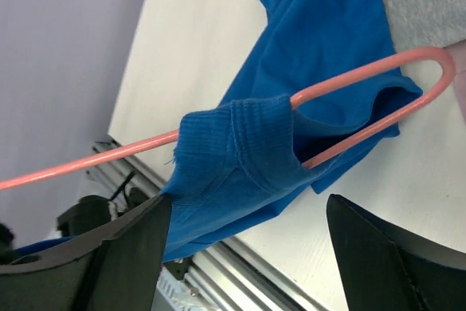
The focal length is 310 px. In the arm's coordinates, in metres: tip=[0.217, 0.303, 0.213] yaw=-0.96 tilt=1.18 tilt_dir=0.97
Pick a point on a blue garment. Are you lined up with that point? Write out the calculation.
Blue garment: pixel (240, 151)
Going straight down, the gripper lands at: (265, 203)
Error right in the image: about 0.013 m (measured in the arm's xy plane; from this camera angle, the point appears left of the landing spot)
Error up in the image: about 0.020 m
Image right, in the arm's axes = (cos(yaw), sin(yaw)) = (cos(-0.96), sin(-0.96)) = (0.574, -0.819)
Image up, in the arm's axes = (-sin(yaw), cos(yaw)) = (0.819, 0.574)
Move = error right * image right + error up * image up = 0.013 * (0.574, -0.819) + 0.020 * (0.819, 0.574) = (0.024, 0.001) m
New position = tip + move = (0.217, 0.303) + (0.024, 0.001) = (0.241, 0.304) m
Distance to move = sqrt(0.024^2 + 0.001^2) = 0.024 m
Lined up (within 0.02 m)? 0.024 >= 0.02, so no
